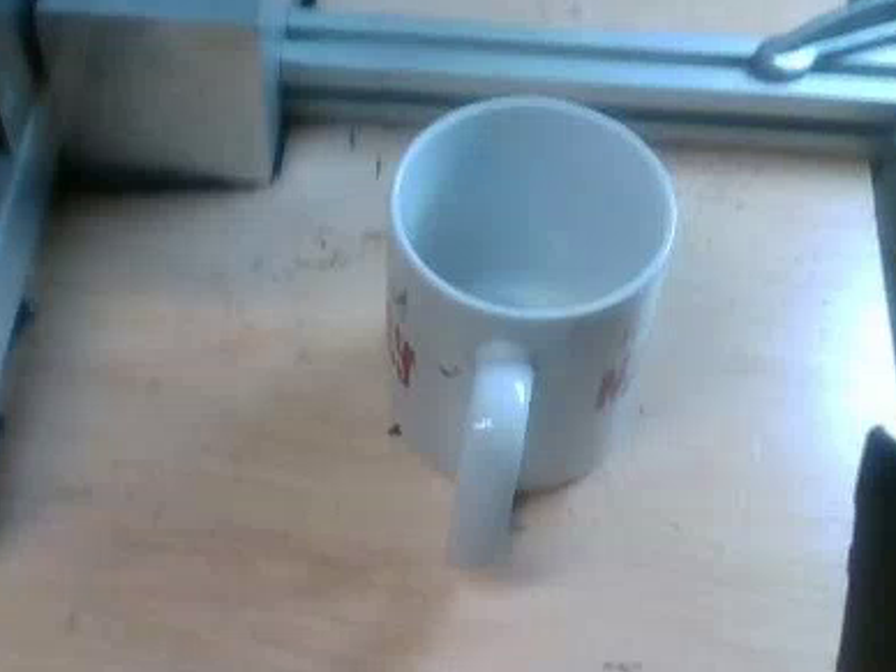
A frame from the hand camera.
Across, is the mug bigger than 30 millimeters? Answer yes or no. yes
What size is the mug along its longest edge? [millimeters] 125
